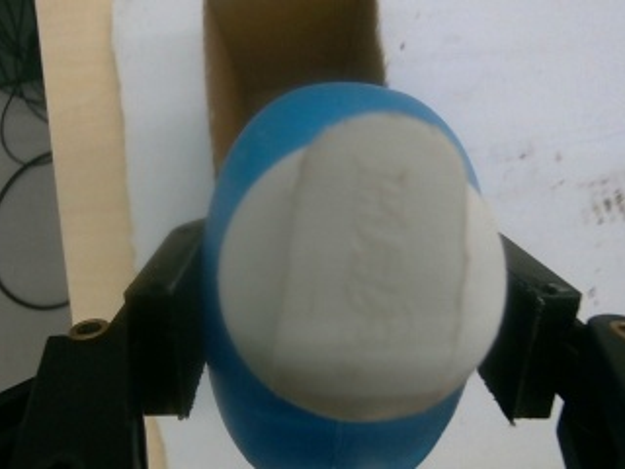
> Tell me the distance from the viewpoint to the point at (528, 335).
7.9 cm.
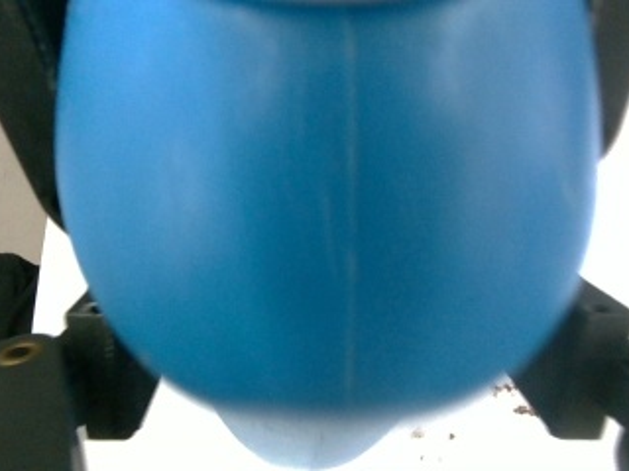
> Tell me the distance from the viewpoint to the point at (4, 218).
101.4 cm.
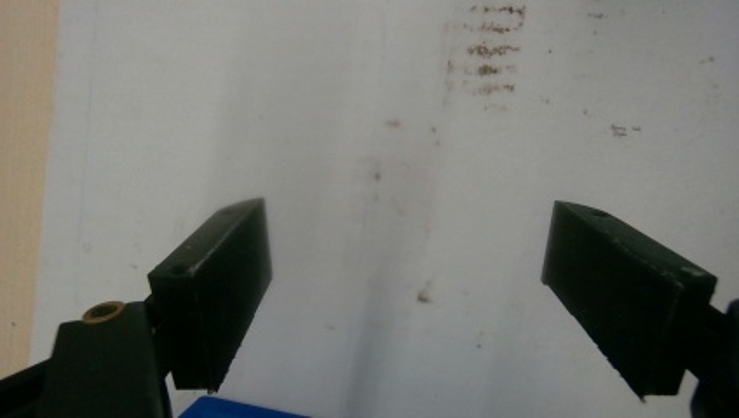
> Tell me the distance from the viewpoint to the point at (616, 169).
21.0 cm.
